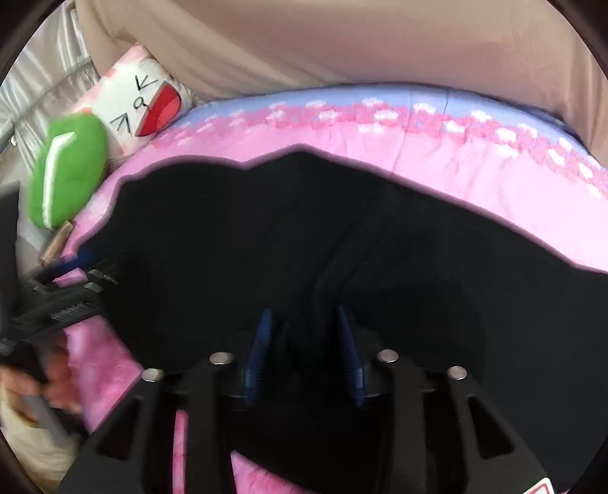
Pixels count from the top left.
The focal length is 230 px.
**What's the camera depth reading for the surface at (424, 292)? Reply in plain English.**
12.8 cm from the camera.

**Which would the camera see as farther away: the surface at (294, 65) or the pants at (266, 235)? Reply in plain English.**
The surface at (294, 65) is further.

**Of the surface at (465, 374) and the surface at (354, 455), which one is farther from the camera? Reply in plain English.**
The surface at (354, 455), I'd say.

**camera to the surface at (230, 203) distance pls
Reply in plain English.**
Looks like 20.6 cm.

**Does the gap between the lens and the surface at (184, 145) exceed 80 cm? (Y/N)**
N

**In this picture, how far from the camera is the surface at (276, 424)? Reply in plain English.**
I'd say 10.6 cm.

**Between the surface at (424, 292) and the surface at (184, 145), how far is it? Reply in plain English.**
Around 49.3 cm.

